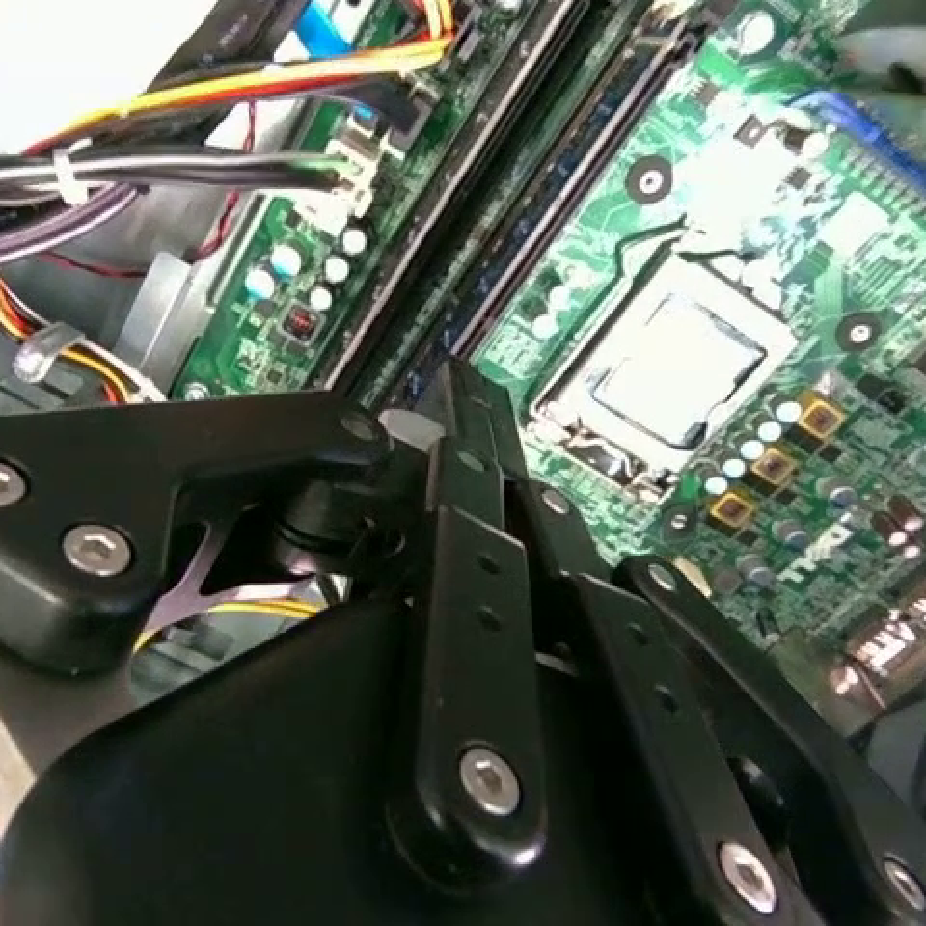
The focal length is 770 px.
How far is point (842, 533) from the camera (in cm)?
24.4
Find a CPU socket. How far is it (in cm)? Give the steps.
Location: (681, 348)
Edge pixels: (581, 458), (734, 286)
Size in pixels = √((734 − 581)² + (458 − 286)²) = 230 px
True size ≈ 6.4 cm
Depth = focal length × true size ÷ size in pixels = 770 × 6.4 ÷ 230 = 21.4 cm
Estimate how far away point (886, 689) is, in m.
0.26
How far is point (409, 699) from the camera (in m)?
0.07
